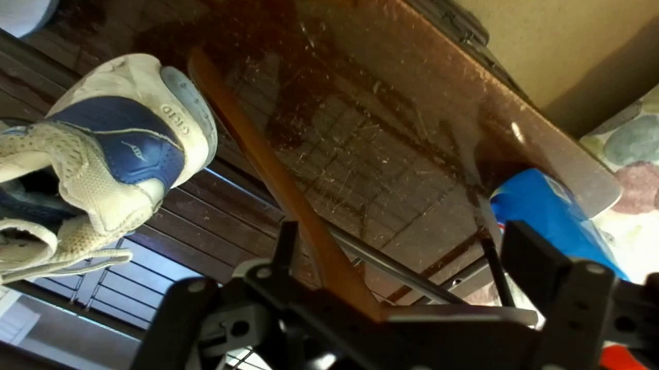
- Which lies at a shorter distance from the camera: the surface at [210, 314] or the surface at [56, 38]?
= surface at [210, 314]
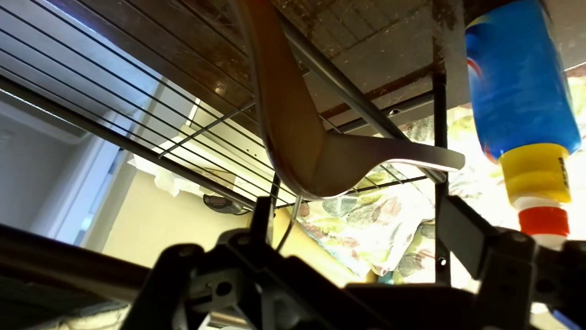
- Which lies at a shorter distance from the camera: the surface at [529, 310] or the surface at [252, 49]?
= surface at [529, 310]
